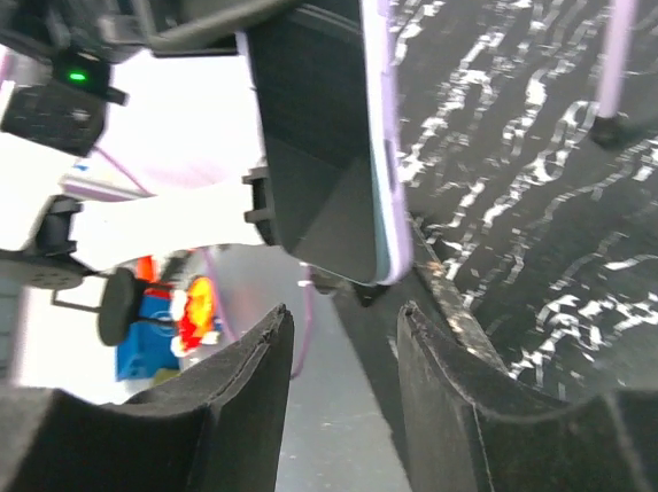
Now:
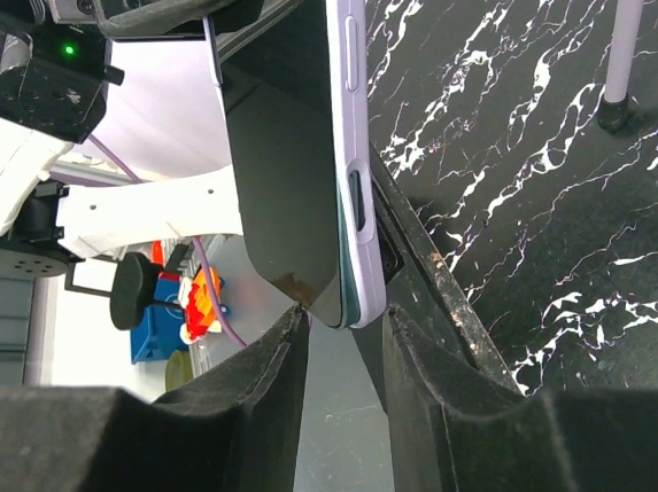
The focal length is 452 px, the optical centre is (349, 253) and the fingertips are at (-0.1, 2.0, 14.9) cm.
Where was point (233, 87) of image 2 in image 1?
[267, 90]
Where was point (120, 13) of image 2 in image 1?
[167, 29]
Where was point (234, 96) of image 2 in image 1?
[268, 97]
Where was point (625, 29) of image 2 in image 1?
[616, 51]
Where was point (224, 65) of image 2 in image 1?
[259, 73]
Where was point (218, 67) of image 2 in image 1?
[255, 74]
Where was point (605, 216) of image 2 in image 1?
[598, 223]
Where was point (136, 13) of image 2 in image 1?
[184, 27]
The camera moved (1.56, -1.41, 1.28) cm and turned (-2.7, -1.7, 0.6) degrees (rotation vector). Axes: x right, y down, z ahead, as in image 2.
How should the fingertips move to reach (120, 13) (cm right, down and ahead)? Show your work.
Same point in image 1: (167, 29)
Lens distortion: small
Corrected for the turn = (167, 29) rotated by (2.7, 1.7, -0.6) degrees = (176, 7)
Disparity in x = 176 - 120 = 56 px
Pixels from centre = 176 - 349 = -173 px
Depth = (focal length × move right - pixels from centre × move ahead) / disparity = (452 × 1.56 - (-173) × 1.28) / 56 = (705.12 - (-221.44)) / 56 = 926.56 / 56 = 16.5 cm
Right of the camera ≈ -8.5 cm
Down from the camera ≈ -8.9 cm
Offset = (right, down, depth) - fingertips = (-8.5, -8.9, 16.5) - (-0.1, 2.0, 14.9) = (-8.4, -10.9, 1.6) cm
Between the fingers? no
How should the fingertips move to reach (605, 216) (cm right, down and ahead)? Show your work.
Same point in image 1: (598, 223)
Lens distortion: small
Corrected for the turn = (598, 223) rotated by (2.7, 1.7, -0.6) degrees = (616, 198)
Disparity in y = 198 - 216 = -18 px
Pixels from centre = 198 - 253 = -55 px
Depth = (focal length × move down - pixels from centre × move ahead) / disparity = (452 × (-1.41) - (-55) × 1.28) / (-18) = (-637.32 - (-70.4)) / (-18) = -566.92 / (-18) = 31.5 cm
Right of the camera ≈ 18.0 cm
Down from the camera ≈ -2.6 cm
Offset = (right, down, depth) - fingertips = (18.0, -2.6, 31.5) - (-0.1, 2.0, 14.9) = (18.1, -4.6, 16.6) cm
Between the fingers? no
